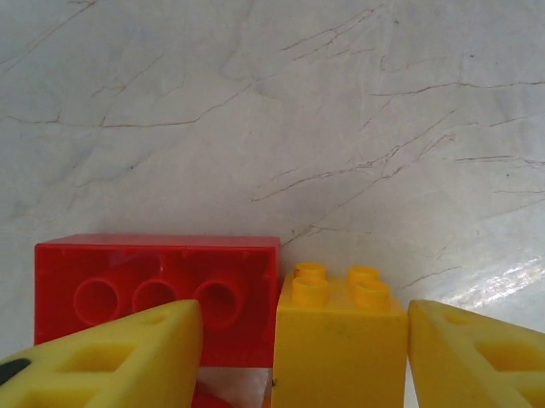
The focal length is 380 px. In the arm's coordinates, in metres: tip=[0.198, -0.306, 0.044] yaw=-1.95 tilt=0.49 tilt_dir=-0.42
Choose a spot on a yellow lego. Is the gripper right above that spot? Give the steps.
Yellow lego: at (338, 341)
Spot straight below the gripper: (305, 321)
Gap right in the picture ≈ 0.007 m
Gap up in the picture ≈ -0.002 m
Picture right, in the arm's axes = (cos(yaw), sin(yaw)) = (cos(-1.95), sin(-1.95)) = (-0.370, -0.929)
Picture up, in the arm's axes = (-sin(yaw), cos(yaw)) = (0.929, -0.370)
Move = gap right · picture right + gap up · picture up = 0.007 · (-0.370, -0.929) + (-0.002) · (0.929, -0.370) = (-0.004, -0.006) m
Target = tip + move = (0.198, -0.306) + (-0.004, -0.006) = (0.194, -0.312) m
Length of the move = √((-0.004)² + (-0.006)²) = 0.007 m
Lined up (within 0.02 m)? 0.007 < 0.02, so yes
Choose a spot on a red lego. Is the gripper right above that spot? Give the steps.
Red lego: at (159, 287)
Spot straight below the gripper: (305, 321)
Gap right in the picture ≈ -0.039 m
Gap up in the picture ≈ 0.007 m
Picture right, in the arm's axes = (cos(yaw), sin(yaw)) = (cos(-1.95), sin(-1.95)) = (-0.370, -0.929)
Picture up, in the arm's axes = (-sin(yaw), cos(yaw)) = (0.929, -0.370)
Move = gap right · picture right + gap up · picture up = -0.039 · (-0.370, -0.929) + 0.007 · (0.929, -0.370) = (0.021, 0.034) m
Target = tip + move = (0.198, -0.306) + (0.021, 0.034) = (0.219, -0.272) m
Length of the move = √(0.021² + 0.034²) = 0.040 m
Lined up (within 0.02 m)? 0.040 ≥ 0.02, so no
